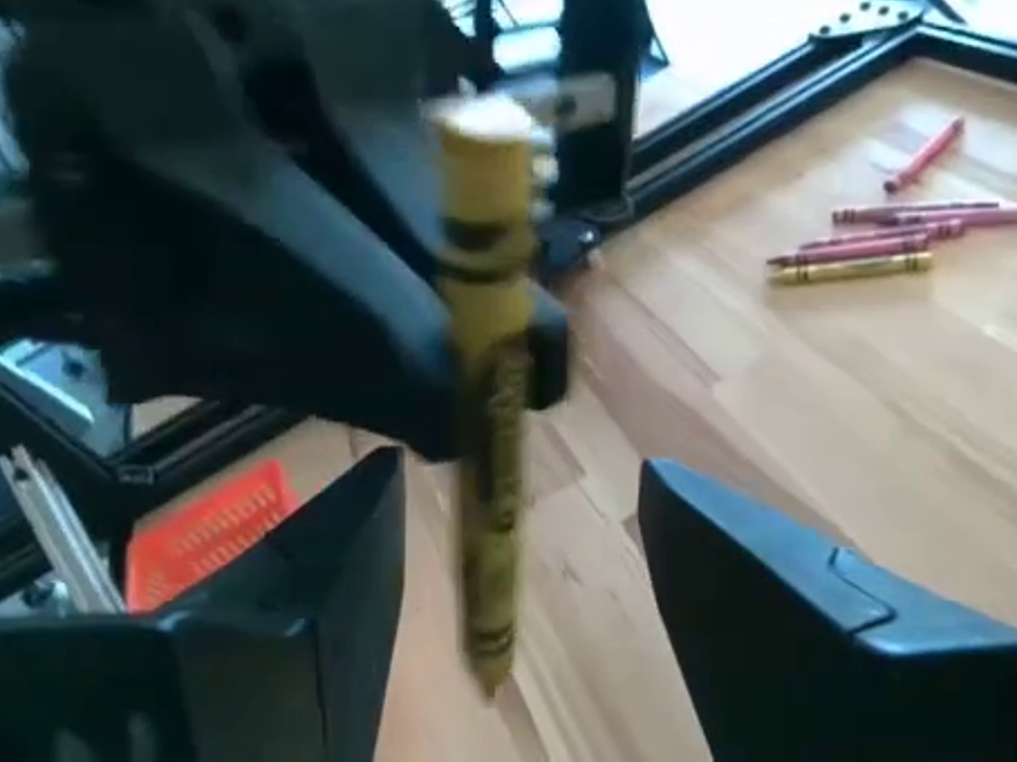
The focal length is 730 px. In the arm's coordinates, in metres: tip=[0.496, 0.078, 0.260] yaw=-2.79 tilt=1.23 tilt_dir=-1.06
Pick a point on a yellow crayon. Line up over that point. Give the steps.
Yellow crayon: at (487, 124)
Spot straight below the gripper: (542, 483)
Error right in the image ≈ 0.017 m, ignoring height (the point only appears left of the landing spot because of the viewpoint)
Error up in the image ≈ -0.013 m, ignoring height (the point only appears above the landing spot because of the viewpoint)
Image right, in the arm's axes = (cos(yaw), sin(yaw)) = (cos(-2.79), sin(-2.79)) = (-0.939, -0.344)
Image up, in the arm's axes = (-sin(yaw), cos(yaw)) = (0.344, -0.939)
Move = error right × image right + error up × image up = 0.017 × (-0.939, -0.344) + (-0.013) × (0.344, -0.939) = (-0.020, 0.006) m
Goal = tip + move = (0.496, 0.078) + (-0.020, 0.006) = (0.476, 0.084) m
Length of the move = √((-0.020)² + 0.006²) = 0.021 m
Already lined up (within 0.02 m)? 0.021 ≥ 0.02, so no
